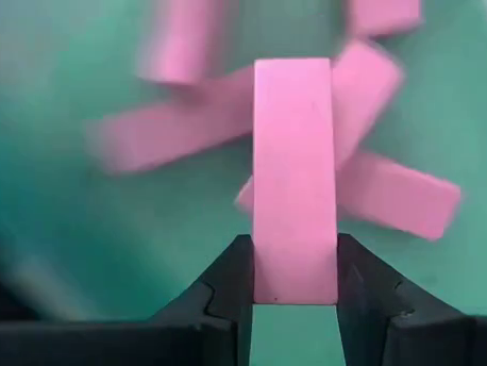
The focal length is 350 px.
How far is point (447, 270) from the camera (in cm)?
16.2
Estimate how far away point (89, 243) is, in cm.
17.0
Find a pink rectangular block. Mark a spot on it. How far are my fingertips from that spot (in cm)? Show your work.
Where the fingertips would meet: at (290, 254), depth: about 11.0 cm
Pink rectangular block: at (380, 17), depth: about 13.2 cm
Forward = object depth - fingertip depth = 13.2 - 11.0 = 2.2 cm
Right of the fingertips: about 3.7 cm
Down from the fingertips: about -8.7 cm
Straight-line distance = sqrt(forward^2 + right^2 + down^2) = sqrt(2.2^2 + 3.7^2 + (-8.7)^2) = 9.7 cm
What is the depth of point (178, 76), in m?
0.133
